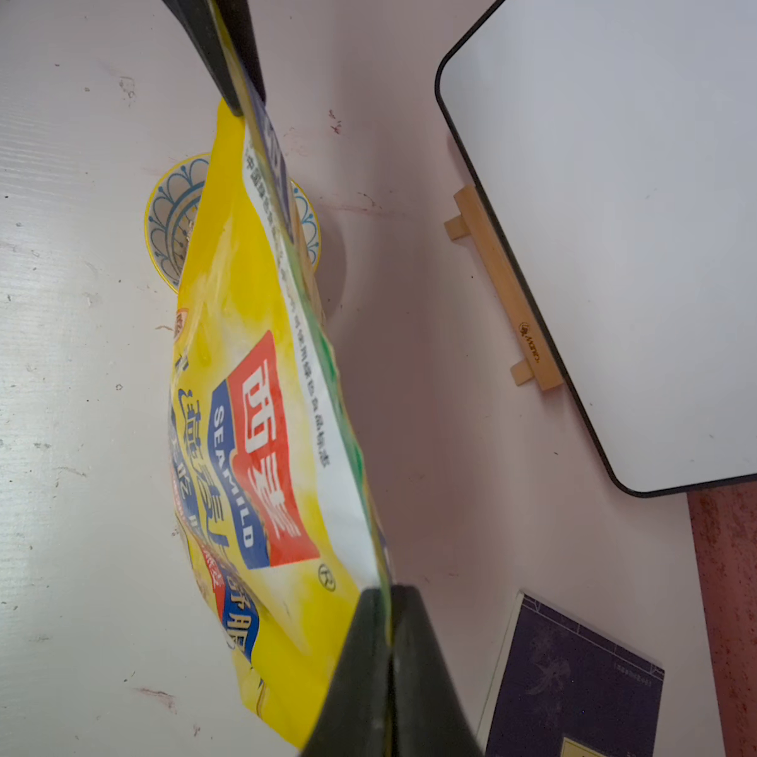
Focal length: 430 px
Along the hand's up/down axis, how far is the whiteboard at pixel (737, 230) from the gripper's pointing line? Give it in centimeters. 3.6 cm up.
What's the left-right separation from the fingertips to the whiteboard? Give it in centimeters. 24.8 cm right.
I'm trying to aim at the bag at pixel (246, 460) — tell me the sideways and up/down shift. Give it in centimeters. 4.6 cm left and 0.3 cm up.
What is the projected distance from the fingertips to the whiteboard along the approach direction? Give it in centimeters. About 25.1 cm.
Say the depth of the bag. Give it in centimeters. About 13.7 cm.
